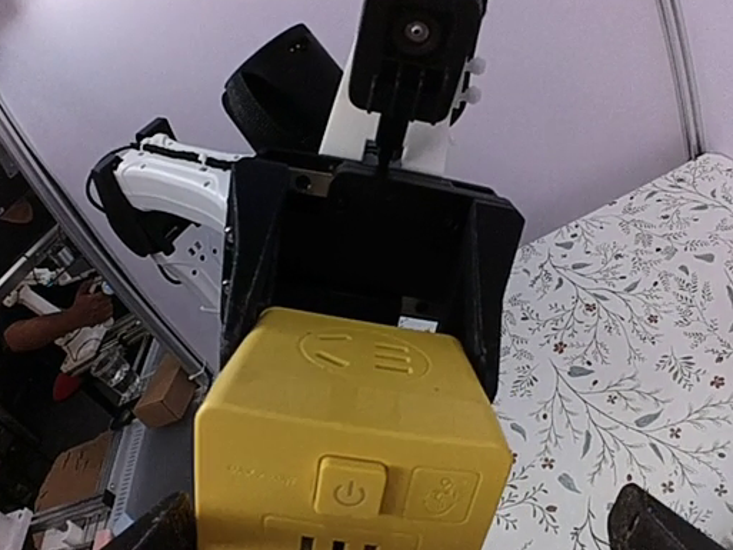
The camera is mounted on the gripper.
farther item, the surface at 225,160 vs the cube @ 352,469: The surface at 225,160.
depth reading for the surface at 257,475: 0.083 meters.
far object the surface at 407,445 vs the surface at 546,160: The surface at 546,160.
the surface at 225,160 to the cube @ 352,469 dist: 0.328 meters.
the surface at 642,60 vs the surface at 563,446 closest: The surface at 563,446.
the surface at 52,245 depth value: 0.890 meters.
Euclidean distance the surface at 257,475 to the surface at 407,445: 0.028 meters.
